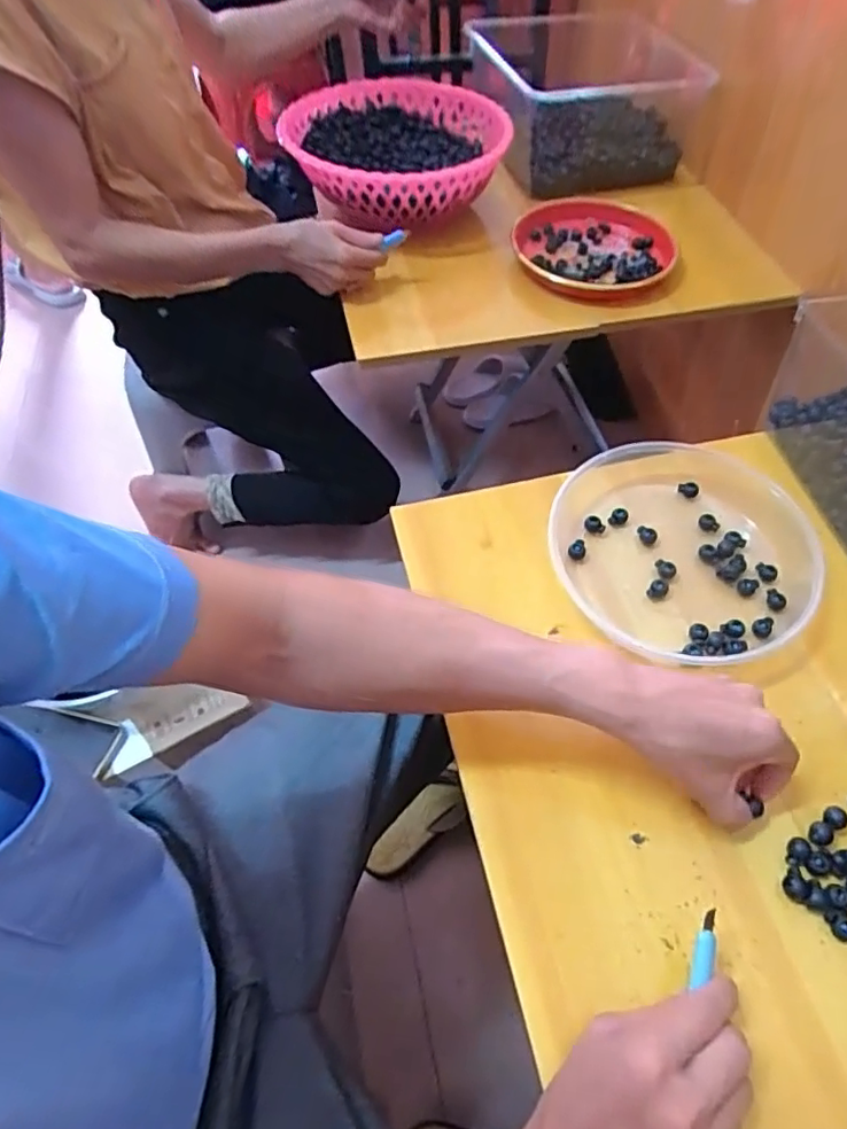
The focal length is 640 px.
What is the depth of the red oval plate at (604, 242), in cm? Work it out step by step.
Endpoints: (511, 243), (677, 253)
Real size: about 22.7 cm
Size in the image = sqrt((677 - 511)^2 + (253 - 243)^2) = 166 px
Depth = focal length * real size / size in the image = 640 * 22.7 / 166 = 87.5 cm
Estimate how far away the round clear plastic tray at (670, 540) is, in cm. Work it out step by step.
Endpoints: (550, 554), (824, 554)
Real size: about 24.6 cm
Size in the image = 824 - 550 = 274 px
Depth = focal length * real size / size in the image = 640 * 24.6 / 274 = 57.5 cm
